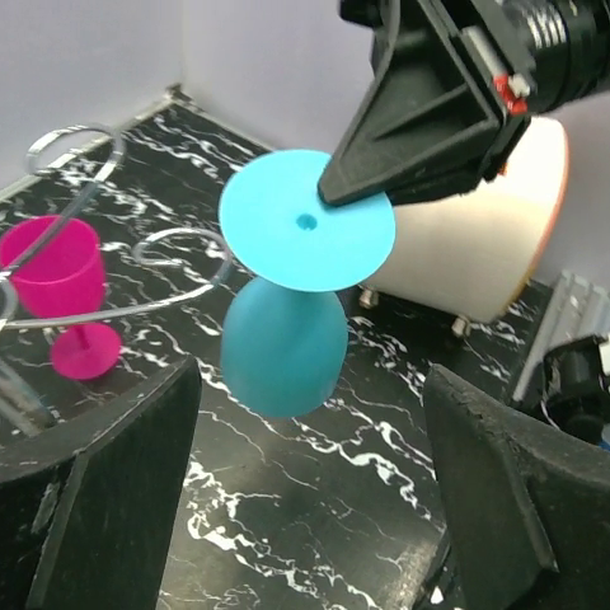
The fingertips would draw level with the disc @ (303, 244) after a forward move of 7.3 centimeters.
